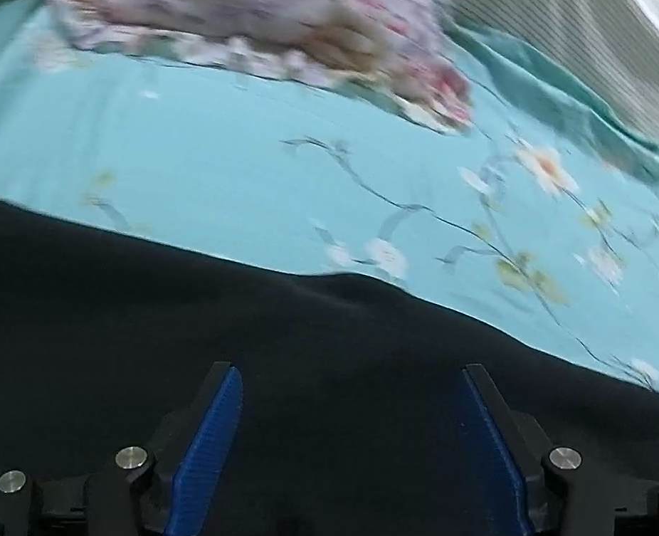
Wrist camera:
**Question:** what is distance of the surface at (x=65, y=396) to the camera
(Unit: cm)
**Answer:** The z-distance from the camera to the surface at (x=65, y=396) is 14.1 cm.

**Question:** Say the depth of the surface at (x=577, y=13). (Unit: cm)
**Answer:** Along the camera's viewing axis, the surface at (x=577, y=13) is 49.9 cm out.

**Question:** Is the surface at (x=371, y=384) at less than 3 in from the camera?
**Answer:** No

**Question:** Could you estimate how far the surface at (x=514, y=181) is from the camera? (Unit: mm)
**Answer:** The camera sees the surface at (x=514, y=181) at a depth of 434 mm.

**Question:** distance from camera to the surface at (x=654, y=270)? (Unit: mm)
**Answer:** The surface at (x=654, y=270) appears at a camera distance of 426 mm.

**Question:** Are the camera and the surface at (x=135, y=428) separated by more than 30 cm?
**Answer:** No

